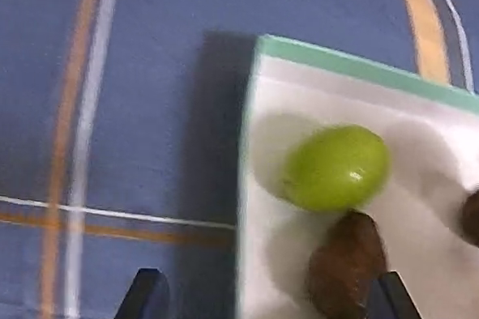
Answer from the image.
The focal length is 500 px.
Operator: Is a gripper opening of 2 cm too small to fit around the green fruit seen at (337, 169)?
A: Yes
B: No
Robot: A
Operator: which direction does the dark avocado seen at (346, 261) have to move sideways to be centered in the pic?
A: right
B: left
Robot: B
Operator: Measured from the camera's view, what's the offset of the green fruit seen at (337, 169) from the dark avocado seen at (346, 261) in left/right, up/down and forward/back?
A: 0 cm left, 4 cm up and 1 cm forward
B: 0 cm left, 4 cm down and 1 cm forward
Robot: A
